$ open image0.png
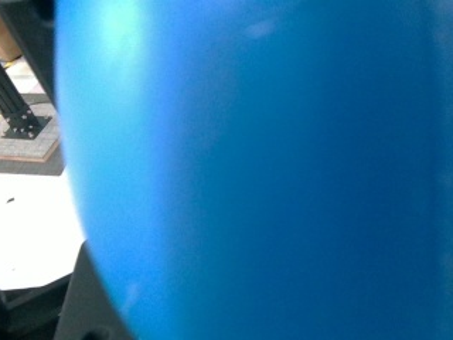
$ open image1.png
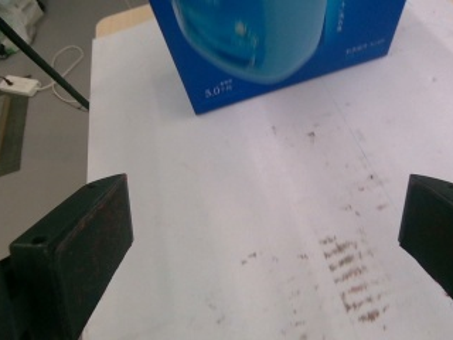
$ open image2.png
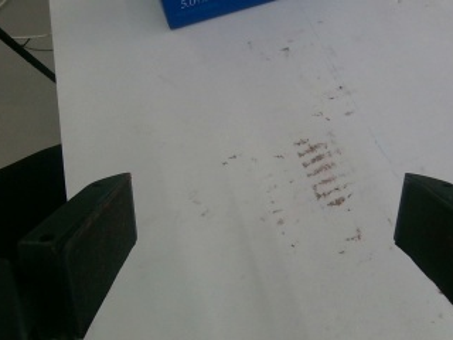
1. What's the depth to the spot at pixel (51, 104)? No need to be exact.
1.2m
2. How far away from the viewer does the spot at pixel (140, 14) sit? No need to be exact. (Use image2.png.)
0.4m
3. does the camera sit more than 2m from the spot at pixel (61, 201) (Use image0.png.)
no
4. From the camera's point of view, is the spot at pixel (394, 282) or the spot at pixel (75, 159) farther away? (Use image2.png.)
the spot at pixel (75, 159)
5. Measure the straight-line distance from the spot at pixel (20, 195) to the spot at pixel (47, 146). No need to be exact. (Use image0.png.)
0.3m
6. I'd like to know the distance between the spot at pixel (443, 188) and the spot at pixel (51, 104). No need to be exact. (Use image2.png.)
1.3m
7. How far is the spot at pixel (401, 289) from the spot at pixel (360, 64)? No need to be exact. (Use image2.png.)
0.2m
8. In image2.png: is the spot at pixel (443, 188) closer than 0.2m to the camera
yes
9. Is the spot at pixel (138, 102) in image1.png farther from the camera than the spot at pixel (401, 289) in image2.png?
yes
